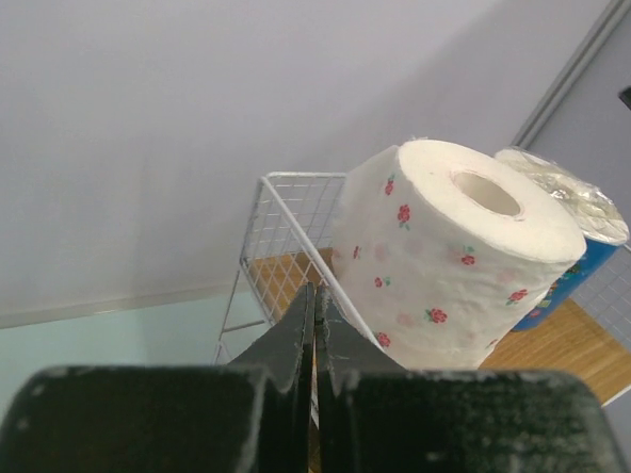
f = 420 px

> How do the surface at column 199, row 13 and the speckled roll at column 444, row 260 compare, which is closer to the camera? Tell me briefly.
The speckled roll at column 444, row 260, it seems.
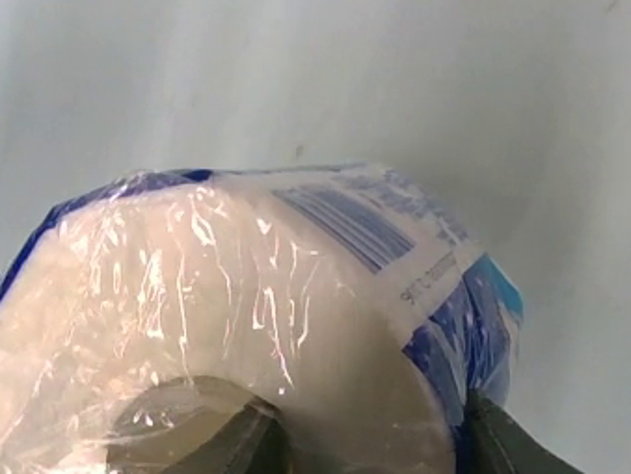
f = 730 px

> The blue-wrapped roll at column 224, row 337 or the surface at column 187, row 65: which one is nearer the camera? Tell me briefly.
The blue-wrapped roll at column 224, row 337, it seems.
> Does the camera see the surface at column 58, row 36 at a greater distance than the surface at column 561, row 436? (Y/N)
Y.
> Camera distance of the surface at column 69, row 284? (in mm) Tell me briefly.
It's 140 millimeters away.
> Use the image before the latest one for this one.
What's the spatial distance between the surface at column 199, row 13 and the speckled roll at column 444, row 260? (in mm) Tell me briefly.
~419 millimeters
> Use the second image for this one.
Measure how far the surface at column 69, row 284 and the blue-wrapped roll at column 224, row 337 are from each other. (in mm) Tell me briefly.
The distance is about 33 millimeters.
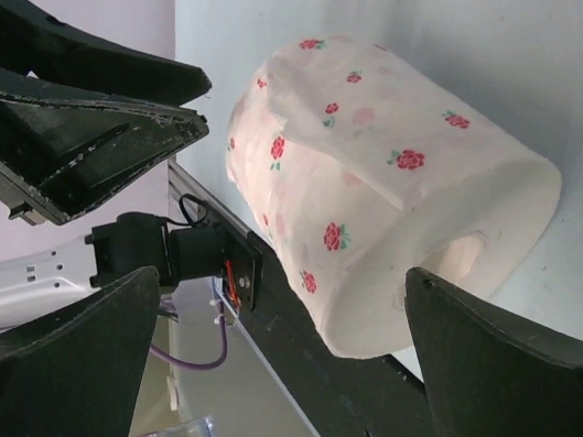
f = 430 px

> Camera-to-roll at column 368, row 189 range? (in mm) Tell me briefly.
Looks like 140 millimeters.
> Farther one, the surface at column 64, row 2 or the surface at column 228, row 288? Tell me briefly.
The surface at column 64, row 2 is farther.
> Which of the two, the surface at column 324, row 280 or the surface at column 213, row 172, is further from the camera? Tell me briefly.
The surface at column 213, row 172 is more distant.
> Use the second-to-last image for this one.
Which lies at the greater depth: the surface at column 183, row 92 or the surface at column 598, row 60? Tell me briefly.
That's the surface at column 183, row 92.
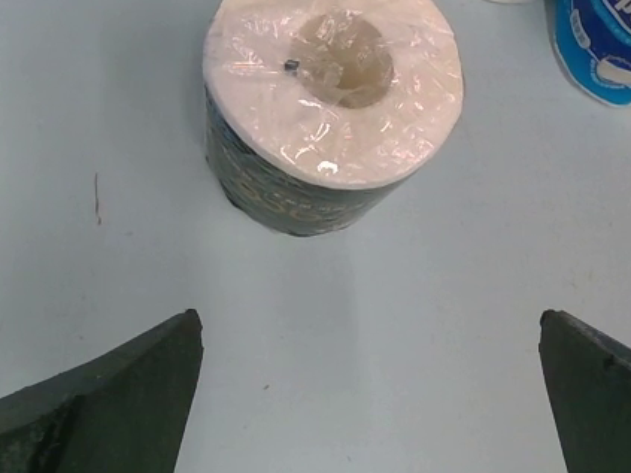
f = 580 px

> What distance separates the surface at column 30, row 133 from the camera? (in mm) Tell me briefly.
Roughly 294 millimeters from the viewpoint.
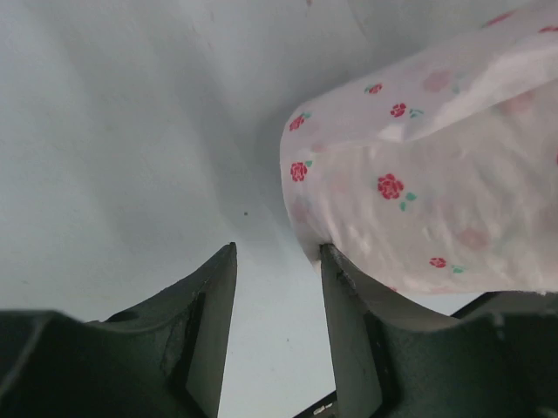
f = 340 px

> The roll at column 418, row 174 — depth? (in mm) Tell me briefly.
I'd say 132 millimeters.
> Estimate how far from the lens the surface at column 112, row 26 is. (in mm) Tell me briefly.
It's 173 millimeters away.
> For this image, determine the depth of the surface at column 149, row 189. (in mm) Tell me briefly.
Depth: 191 millimeters.
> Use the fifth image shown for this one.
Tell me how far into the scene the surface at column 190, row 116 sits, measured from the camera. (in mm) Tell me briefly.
It's roughly 190 millimeters from the lens.
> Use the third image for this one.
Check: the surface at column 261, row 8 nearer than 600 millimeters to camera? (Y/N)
Y.
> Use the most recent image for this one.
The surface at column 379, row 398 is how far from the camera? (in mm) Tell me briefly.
Somewhere near 68 millimeters.
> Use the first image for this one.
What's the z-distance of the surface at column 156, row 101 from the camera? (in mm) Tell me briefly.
That's 510 millimeters.
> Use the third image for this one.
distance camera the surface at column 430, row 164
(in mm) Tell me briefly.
137 millimeters or so.
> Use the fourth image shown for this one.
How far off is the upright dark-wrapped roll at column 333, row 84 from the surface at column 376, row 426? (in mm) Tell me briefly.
The distance is about 175 millimeters.
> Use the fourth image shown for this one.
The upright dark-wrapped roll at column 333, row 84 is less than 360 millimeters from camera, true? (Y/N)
Y.
